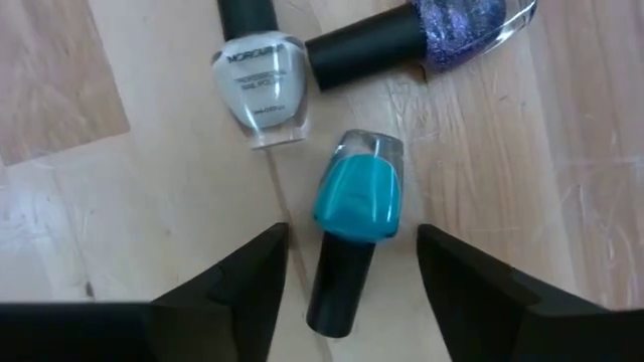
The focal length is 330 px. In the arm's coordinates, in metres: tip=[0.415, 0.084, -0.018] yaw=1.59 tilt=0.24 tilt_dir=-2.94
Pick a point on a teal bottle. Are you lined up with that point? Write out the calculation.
Teal bottle: at (354, 213)
Spot straight below the gripper: (352, 237)
Error right in the picture: about -0.002 m
Error up in the picture: about 0.014 m
Picture right, in the arm's axes = (cos(yaw), sin(yaw)) = (cos(1.59), sin(1.59)) = (-0.019, 1.000)
Picture up, in the arm's axes = (-sin(yaw), cos(yaw)) = (-1.000, -0.019)
Move = error right * picture right + error up * picture up = -0.002 * (-0.019, 1.000) + 0.014 * (-1.000, -0.019) = (-0.014, -0.002) m
New position = tip + move = (0.415, 0.084) + (-0.014, -0.002) = (0.401, 0.082) m
Length of the move = sqrt((-0.014)^2 + (-0.002)^2) = 0.014 m
Lined up (within 0.02 m)? 0.014 < 0.02, so yes
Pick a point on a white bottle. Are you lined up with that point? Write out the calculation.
White bottle: at (260, 85)
Spot straight below the gripper: (352, 237)
Error right in the picture: about -0.026 m
Error up in the picture: about 0.047 m
Picture right, in the arm's axes = (cos(yaw), sin(yaw)) = (cos(1.59), sin(1.59)) = (-0.019, 1.000)
Picture up, in the arm's axes = (-sin(yaw), cos(yaw)) = (-1.000, -0.019)
Move = error right * picture right + error up * picture up = -0.026 * (-0.019, 1.000) + 0.047 * (-1.000, -0.019) = (-0.047, -0.027) m
New position = tip + move = (0.415, 0.084) + (-0.047, -0.027) = (0.368, 0.057) m
Length of the move = sqrt((-0.047)^2 + (-0.027)^2) = 0.054 m
Lined up (within 0.02 m)? 0.054 >= 0.02, so no
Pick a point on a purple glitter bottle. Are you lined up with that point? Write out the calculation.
Purple glitter bottle: at (458, 24)
Spot straight below the gripper: (352, 237)
Error right in the picture: about 0.025 m
Error up in the picture: about 0.063 m
Picture right, in the arm's axes = (cos(yaw), sin(yaw)) = (cos(1.59), sin(1.59)) = (-0.019, 1.000)
Picture up, in the arm's axes = (-sin(yaw), cos(yaw)) = (-1.000, -0.019)
Move = error right * picture right + error up * picture up = 0.025 * (-0.019, 1.000) + 0.063 * (-1.000, -0.019) = (-0.063, 0.024) m
New position = tip + move = (0.415, 0.084) + (-0.063, 0.024) = (0.352, 0.108) m
Length of the move = sqrt((-0.063)^2 + 0.024^2) = 0.067 m
Lined up (within 0.02 m)? 0.067 >= 0.02, so no
